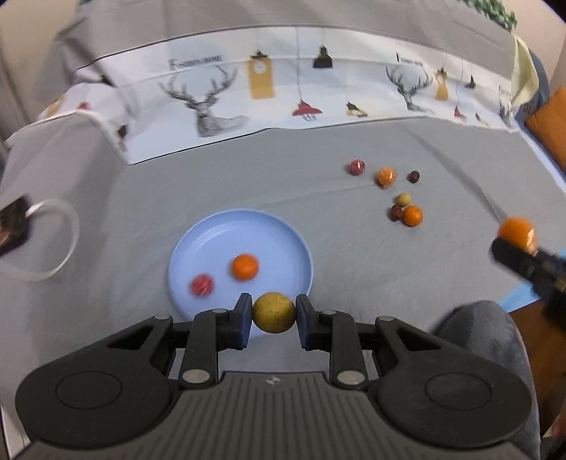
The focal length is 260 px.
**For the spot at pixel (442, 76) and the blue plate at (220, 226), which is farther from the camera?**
The spot at pixel (442, 76).

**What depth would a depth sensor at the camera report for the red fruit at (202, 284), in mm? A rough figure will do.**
334 millimeters.

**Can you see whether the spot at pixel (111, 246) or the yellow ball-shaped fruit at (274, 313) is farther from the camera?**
The spot at pixel (111, 246).

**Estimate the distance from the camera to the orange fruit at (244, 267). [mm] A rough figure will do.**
349 millimeters.

